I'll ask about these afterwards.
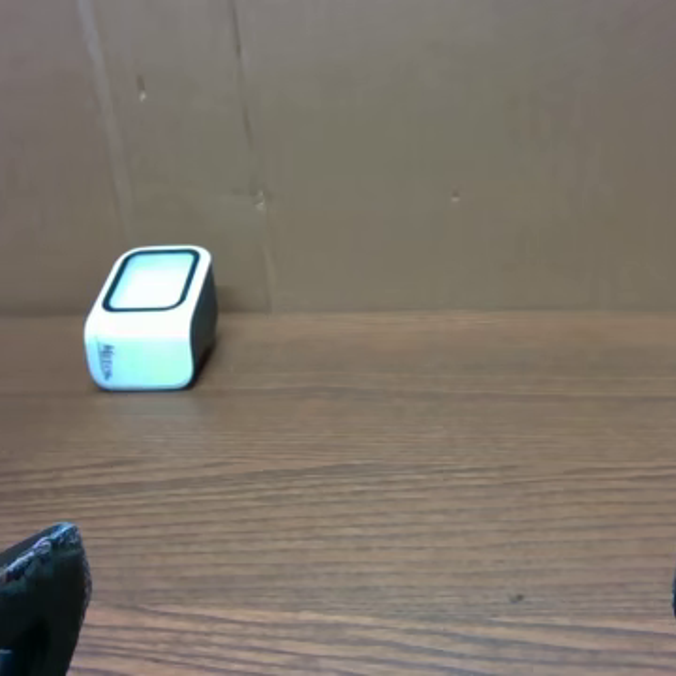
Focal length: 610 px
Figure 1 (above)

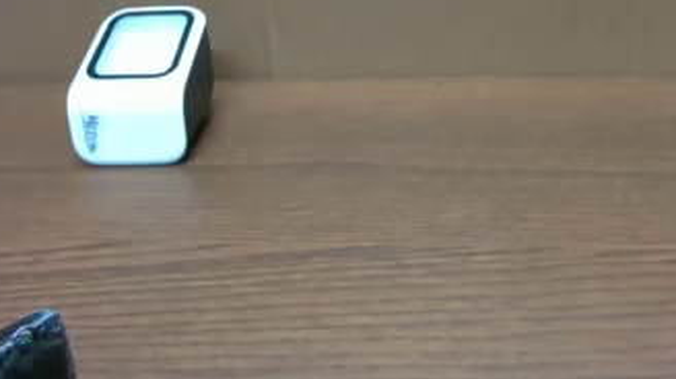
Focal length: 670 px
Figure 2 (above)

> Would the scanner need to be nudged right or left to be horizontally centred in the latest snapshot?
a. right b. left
a
